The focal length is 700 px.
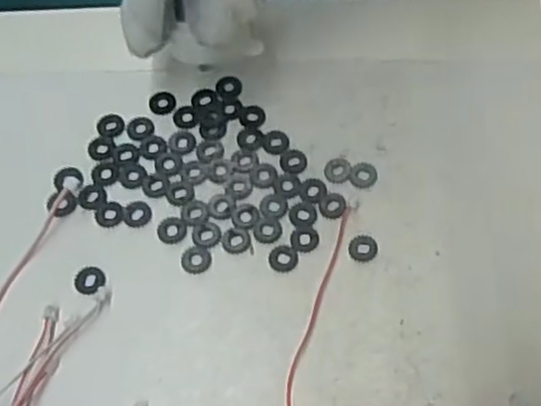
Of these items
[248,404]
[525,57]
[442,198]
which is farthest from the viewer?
[525,57]

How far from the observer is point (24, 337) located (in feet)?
0.827

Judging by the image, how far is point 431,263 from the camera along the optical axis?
0.825ft

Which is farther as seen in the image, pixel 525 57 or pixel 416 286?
pixel 525 57

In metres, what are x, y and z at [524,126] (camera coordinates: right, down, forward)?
(0.102, -0.031, 0.271)

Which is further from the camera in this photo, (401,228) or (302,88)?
(302,88)

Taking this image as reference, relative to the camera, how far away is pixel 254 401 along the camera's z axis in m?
0.237

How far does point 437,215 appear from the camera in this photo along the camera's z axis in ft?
0.849

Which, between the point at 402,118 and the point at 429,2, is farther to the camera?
the point at 429,2

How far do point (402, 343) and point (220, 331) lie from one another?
65 millimetres

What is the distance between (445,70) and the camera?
0.957 feet

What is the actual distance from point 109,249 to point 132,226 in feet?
0.039

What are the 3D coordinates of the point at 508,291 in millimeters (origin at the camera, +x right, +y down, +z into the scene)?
(87, 32, 244)

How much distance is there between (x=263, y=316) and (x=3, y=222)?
0.105 meters

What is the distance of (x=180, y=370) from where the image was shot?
24.4 cm

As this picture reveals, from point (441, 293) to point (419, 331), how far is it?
0.055 ft

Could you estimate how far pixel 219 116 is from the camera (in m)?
0.290

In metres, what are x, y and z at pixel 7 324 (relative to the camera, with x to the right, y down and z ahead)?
(-0.090, 0.043, 0.255)

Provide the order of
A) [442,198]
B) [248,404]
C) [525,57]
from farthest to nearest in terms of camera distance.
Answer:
[525,57], [442,198], [248,404]

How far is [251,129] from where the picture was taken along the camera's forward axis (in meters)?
0.287

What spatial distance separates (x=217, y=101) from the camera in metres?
0.294

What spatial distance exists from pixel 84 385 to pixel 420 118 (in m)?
0.161

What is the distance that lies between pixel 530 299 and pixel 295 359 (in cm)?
8.8
